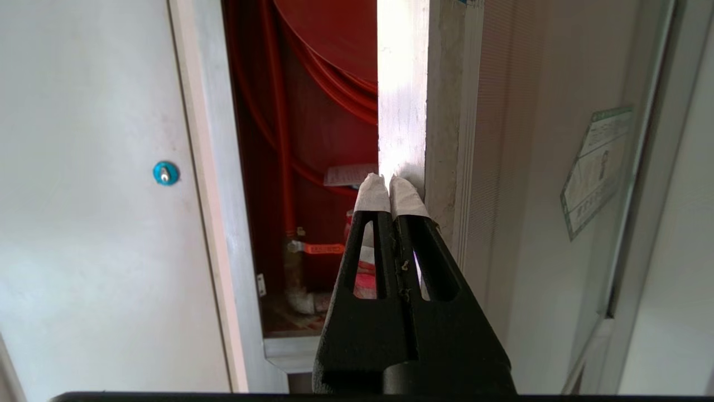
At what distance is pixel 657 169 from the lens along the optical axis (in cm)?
54.3

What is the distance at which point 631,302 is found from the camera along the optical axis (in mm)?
621

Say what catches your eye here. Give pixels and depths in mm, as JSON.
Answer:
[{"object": "card", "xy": [350, 175], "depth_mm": 602}]

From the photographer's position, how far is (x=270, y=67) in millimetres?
567

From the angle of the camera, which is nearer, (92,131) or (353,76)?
(353,76)

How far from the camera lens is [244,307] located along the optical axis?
594 mm

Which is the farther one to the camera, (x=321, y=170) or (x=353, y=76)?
(x=321, y=170)

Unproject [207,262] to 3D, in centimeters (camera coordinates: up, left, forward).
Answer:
(-13.5, 33.8, 81.0)

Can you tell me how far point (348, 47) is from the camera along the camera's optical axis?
51.5cm

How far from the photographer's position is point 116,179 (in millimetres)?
741

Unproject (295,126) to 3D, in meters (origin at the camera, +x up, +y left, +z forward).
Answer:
(0.140, 0.115, 0.666)

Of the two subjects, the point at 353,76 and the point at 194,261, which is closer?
the point at 353,76

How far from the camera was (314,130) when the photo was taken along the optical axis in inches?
26.97

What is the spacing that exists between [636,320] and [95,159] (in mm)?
1075

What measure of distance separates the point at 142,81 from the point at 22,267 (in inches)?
19.71

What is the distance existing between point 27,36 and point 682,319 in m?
1.209

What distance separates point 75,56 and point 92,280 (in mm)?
471

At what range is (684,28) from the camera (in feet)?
1.585
